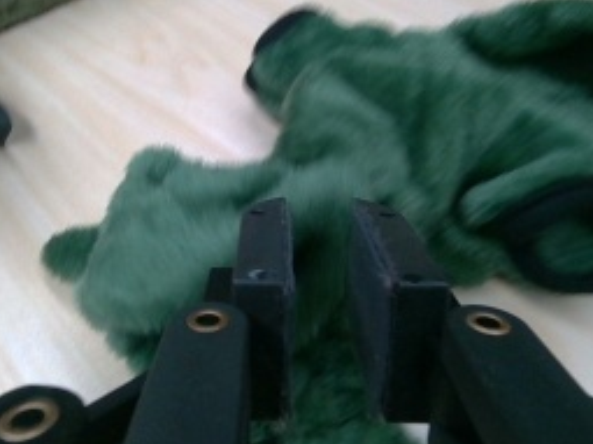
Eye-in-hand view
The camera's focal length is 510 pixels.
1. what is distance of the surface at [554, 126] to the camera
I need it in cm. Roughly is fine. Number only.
15
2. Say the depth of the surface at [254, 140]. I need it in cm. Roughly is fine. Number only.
23
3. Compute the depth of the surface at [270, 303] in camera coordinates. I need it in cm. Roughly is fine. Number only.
7
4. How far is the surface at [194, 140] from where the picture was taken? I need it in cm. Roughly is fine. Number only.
23
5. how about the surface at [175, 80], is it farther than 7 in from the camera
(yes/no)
Yes.
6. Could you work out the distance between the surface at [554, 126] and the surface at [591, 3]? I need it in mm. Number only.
84
